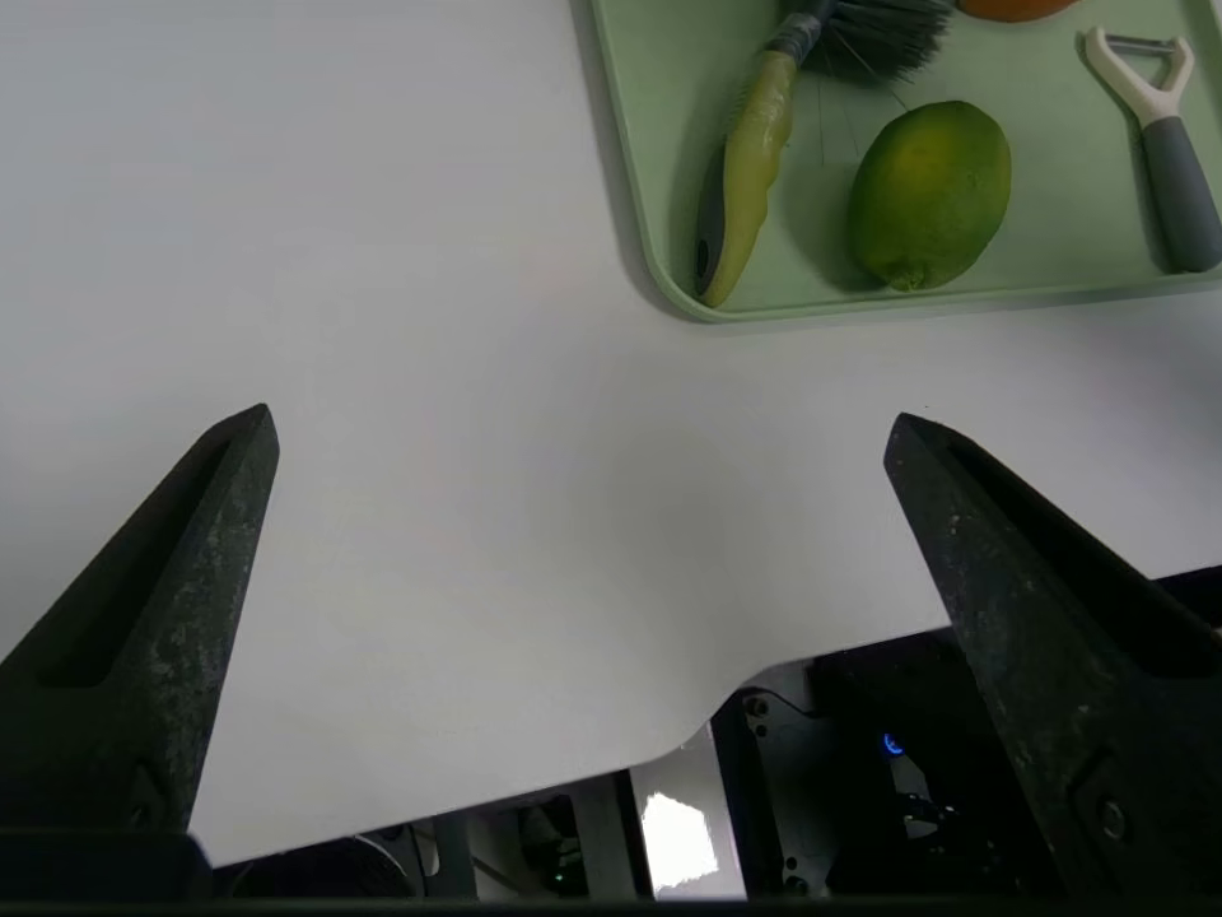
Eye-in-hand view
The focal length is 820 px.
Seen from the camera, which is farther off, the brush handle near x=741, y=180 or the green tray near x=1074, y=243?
The green tray, by depth.

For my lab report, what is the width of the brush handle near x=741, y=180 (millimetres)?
26 mm or so.

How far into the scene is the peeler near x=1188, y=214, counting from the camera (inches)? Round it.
It's about 16 in away.

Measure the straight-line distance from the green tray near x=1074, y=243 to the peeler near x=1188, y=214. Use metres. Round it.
~0.06 m

